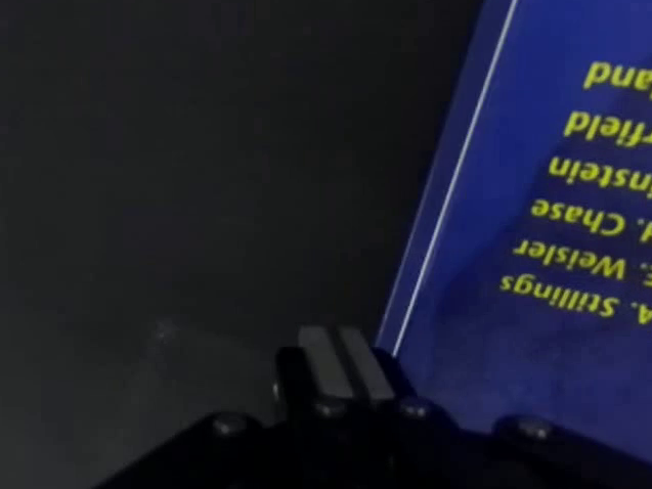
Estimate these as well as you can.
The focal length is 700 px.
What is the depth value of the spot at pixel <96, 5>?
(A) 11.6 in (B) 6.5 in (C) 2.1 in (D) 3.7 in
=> (B)
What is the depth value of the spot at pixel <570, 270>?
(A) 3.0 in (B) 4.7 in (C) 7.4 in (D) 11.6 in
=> (C)
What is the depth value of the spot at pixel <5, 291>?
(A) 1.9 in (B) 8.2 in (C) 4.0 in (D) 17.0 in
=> (B)
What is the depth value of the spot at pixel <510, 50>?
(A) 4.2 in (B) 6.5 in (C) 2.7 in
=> (B)
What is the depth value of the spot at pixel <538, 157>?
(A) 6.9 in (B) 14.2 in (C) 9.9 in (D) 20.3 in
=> (A)
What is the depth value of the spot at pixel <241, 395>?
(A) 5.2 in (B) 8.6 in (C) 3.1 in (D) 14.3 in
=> (B)
